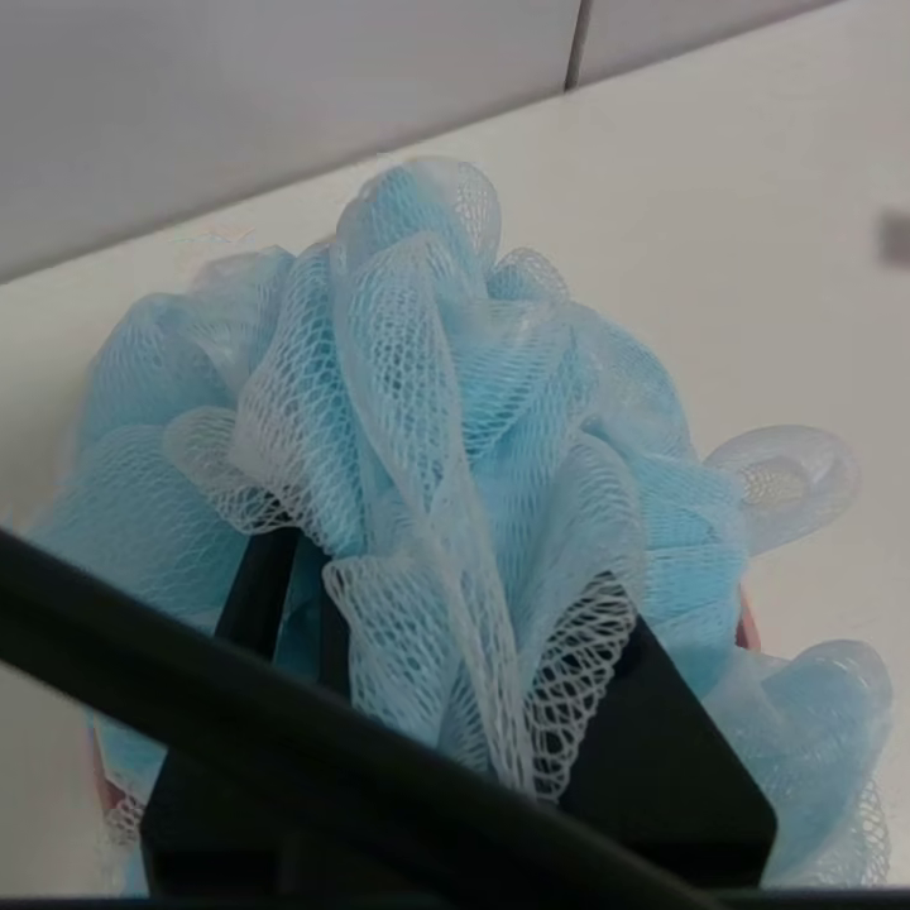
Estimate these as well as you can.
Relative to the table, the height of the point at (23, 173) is 5cm.
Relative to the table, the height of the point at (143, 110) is 6cm.
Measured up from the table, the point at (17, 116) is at 7cm.
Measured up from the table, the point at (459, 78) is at 2cm.
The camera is 26cm above the table.
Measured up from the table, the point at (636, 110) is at 0cm.
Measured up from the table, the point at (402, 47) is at 5cm.
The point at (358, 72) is 4cm above the table.
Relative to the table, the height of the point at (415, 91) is 2cm.
